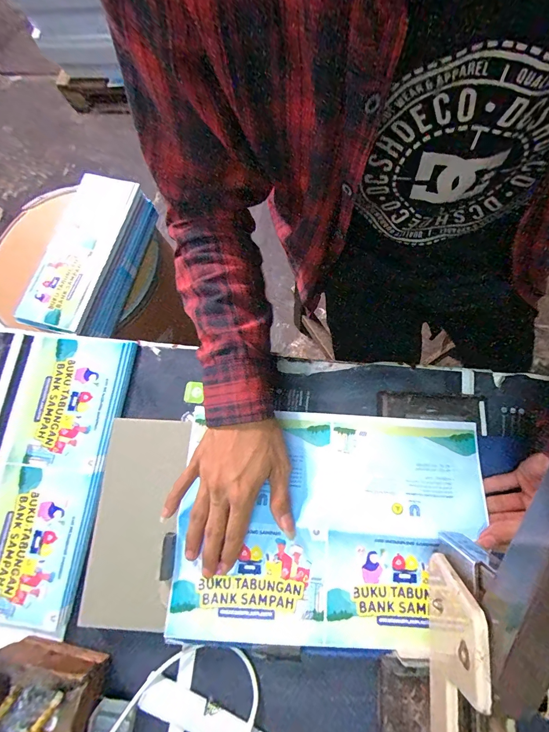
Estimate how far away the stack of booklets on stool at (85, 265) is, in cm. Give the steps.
Edges: (132, 182), (61, 332)
Real size across the line of sight ≈ 31.1 cm
Size in the image = √((132 − 61)² + (332 − 182)²) = 166 px
Focal length ≈ 340 px
Depth = focal length × real size / size in the image = 340 × 31.1 / 166 = 63.7 cm
